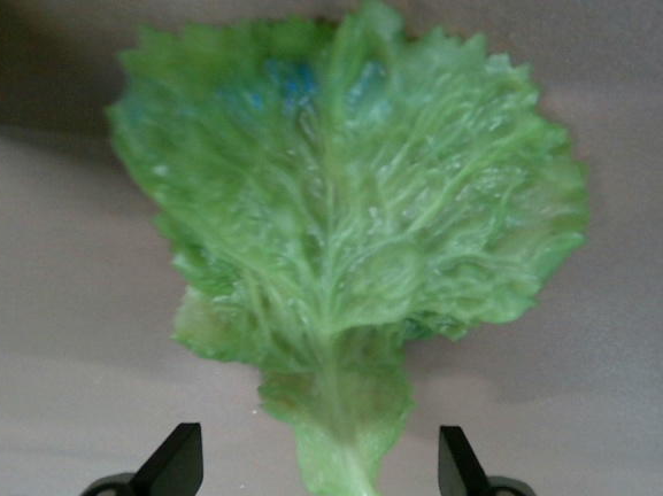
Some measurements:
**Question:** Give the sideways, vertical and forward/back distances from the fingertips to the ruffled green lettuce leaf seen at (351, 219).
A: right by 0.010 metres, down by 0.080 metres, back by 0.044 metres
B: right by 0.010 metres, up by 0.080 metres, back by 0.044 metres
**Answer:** B

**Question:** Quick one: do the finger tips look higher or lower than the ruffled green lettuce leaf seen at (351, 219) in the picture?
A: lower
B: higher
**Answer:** A

